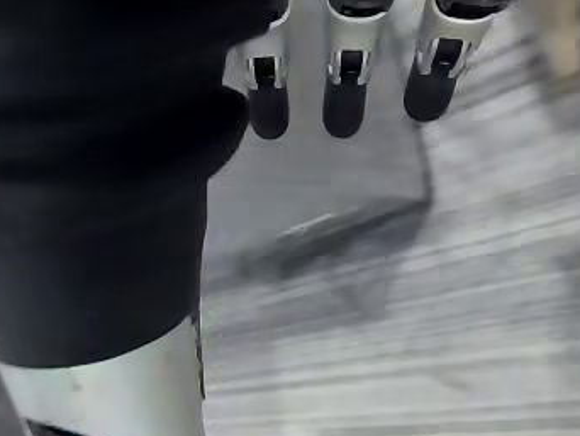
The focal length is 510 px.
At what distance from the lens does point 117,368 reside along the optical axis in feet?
0.225

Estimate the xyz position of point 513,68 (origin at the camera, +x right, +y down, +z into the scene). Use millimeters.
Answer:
(231, -154, 536)

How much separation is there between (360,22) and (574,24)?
1.540 feet

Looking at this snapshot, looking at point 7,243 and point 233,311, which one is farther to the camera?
point 233,311

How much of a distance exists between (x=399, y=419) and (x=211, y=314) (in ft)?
0.996

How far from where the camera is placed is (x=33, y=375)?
67 mm

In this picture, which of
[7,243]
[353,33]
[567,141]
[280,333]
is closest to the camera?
[7,243]

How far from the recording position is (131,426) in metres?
0.072

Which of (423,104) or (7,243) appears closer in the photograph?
(7,243)

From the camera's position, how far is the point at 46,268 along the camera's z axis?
0.191ft

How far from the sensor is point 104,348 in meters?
0.067

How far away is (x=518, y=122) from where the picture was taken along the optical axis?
535 millimetres

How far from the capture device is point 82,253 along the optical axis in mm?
58

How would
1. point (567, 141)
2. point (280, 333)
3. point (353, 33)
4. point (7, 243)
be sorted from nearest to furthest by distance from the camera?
point (7, 243) < point (353, 33) < point (567, 141) < point (280, 333)

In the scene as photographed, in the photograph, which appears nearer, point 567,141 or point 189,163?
point 189,163

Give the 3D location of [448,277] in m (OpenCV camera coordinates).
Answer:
(0.180, 0.067, 0.572)

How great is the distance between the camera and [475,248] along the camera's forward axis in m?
0.557

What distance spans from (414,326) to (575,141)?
0.258 metres

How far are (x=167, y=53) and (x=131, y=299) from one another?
0.030 metres

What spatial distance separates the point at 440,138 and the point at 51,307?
0.560 m

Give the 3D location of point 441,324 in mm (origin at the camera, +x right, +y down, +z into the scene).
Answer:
(174, 122, 575)

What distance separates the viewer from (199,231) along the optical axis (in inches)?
2.76

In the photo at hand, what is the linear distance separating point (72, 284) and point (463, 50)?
126mm
